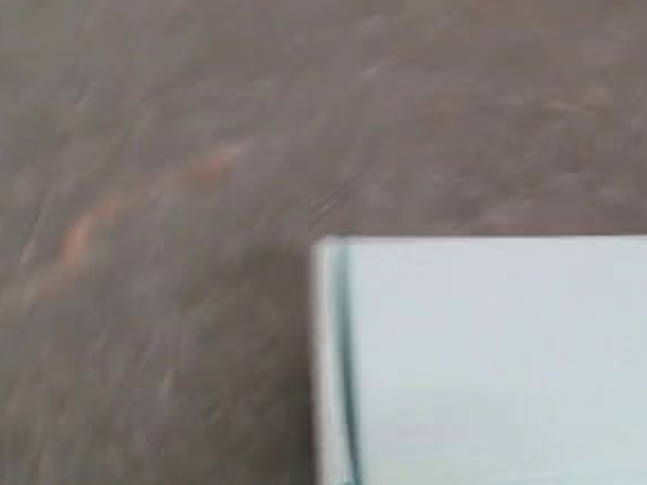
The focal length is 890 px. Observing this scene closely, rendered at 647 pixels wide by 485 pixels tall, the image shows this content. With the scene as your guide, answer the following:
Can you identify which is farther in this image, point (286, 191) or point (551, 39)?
point (551, 39)

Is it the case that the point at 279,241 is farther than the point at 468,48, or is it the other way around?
the point at 468,48

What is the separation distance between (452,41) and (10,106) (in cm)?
23.8

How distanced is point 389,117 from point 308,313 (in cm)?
13.2

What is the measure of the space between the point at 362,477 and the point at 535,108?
1.005ft

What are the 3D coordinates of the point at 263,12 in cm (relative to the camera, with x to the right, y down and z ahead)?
(-2.8, -11.3, 45.0)

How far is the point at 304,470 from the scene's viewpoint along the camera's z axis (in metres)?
0.285

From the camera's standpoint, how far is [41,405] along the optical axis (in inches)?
10.88

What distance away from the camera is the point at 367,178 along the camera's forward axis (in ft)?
1.279

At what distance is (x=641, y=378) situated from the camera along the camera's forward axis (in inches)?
9.29

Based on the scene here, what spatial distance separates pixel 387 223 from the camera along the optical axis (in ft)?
1.229

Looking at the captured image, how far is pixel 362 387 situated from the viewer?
0.777ft

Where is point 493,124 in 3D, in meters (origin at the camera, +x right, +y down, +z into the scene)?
(0.087, -0.060, 0.448)

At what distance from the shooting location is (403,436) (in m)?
0.223

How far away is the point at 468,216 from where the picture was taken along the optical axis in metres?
0.394

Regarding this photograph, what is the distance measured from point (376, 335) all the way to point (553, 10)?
373 mm

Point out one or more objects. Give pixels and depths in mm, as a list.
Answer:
- box [603, 438]: 219 mm

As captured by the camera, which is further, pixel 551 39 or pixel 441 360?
pixel 551 39
